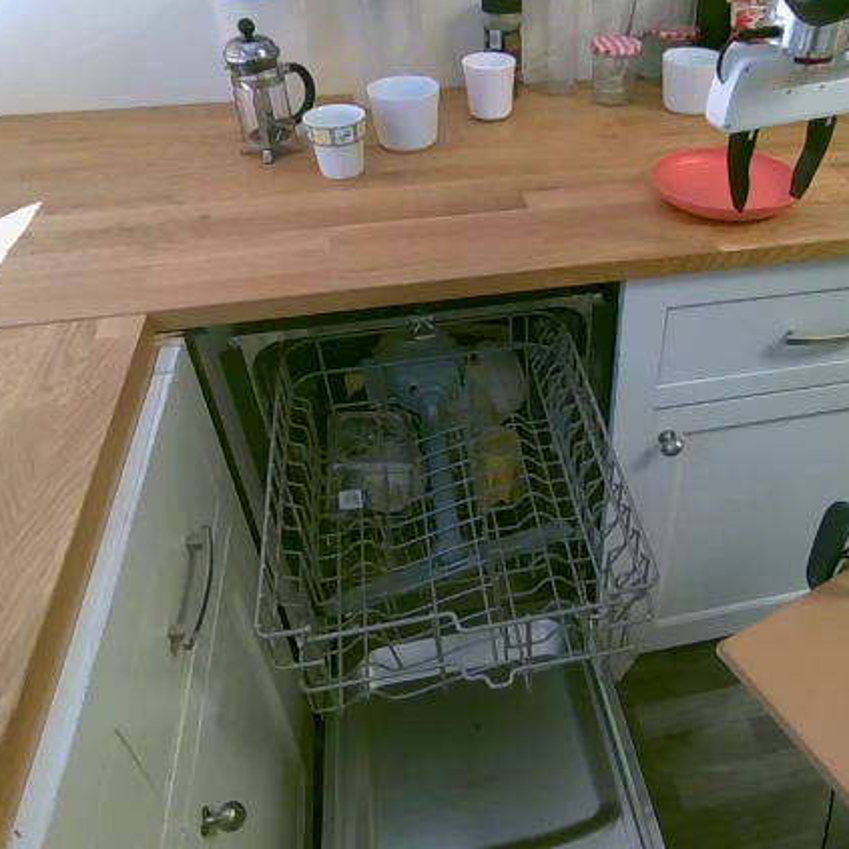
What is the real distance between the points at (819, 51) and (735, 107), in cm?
9.1
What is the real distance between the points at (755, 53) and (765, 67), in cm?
1.9
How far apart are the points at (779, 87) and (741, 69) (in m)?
0.057
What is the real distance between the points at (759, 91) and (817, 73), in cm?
7.4
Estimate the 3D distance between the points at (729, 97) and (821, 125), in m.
0.145
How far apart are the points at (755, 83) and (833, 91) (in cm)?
10.5
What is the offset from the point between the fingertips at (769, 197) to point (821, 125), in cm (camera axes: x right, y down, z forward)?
4.3, -6.8, -4.5
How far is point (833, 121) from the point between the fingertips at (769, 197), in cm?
10.2
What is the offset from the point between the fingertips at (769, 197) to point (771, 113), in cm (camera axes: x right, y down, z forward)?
-2.7, -6.6, -9.4
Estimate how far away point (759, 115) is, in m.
0.786
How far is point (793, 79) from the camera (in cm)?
78.1
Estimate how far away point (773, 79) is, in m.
0.771
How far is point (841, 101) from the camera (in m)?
0.822
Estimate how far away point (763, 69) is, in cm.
75.5
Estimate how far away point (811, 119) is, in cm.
85.1
